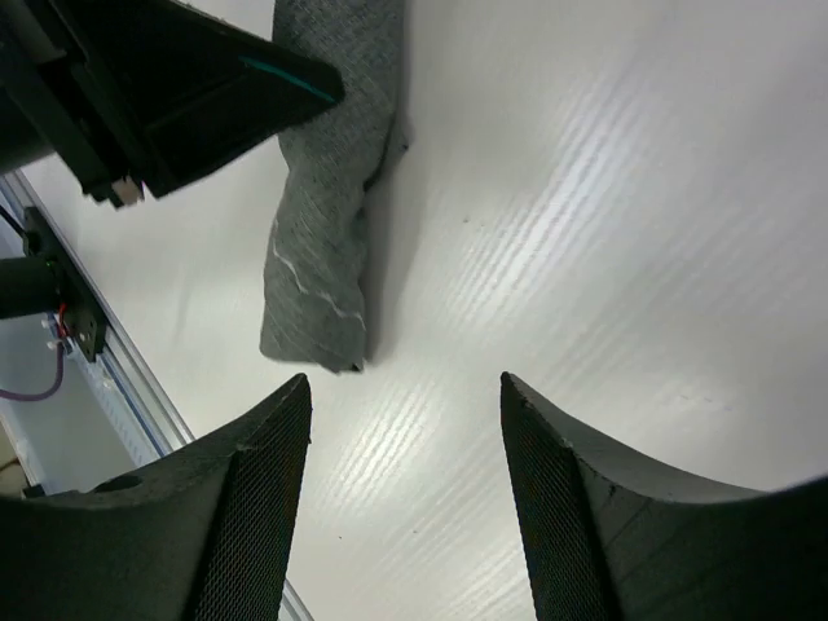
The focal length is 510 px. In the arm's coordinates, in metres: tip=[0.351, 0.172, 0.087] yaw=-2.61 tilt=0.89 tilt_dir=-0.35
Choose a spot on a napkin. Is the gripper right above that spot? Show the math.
Napkin: at (324, 194)
Where the gripper would land: (525, 327)
Offset right in the image ≈ -0.086 m
Offset up in the image ≈ 0.054 m
Image right, in the arm's axes = (cos(yaw), sin(yaw)) = (cos(-2.61), sin(-2.61)) = (-0.862, -0.507)
Image up, in the arm's axes = (-sin(yaw), cos(yaw)) = (0.507, -0.862)
Move = offset right * image right + offset up * image up = -0.086 * (-0.862, -0.507) + 0.054 * (0.507, -0.862) = (0.102, -0.003) m
Goal = tip + move = (0.351, 0.172) + (0.102, -0.003) = (0.453, 0.169) m
Distance to move = sqrt(0.102^2 + (-0.003)^2) = 0.102 m
Lined up (within 0.02 m)? 0.102 >= 0.02, so no
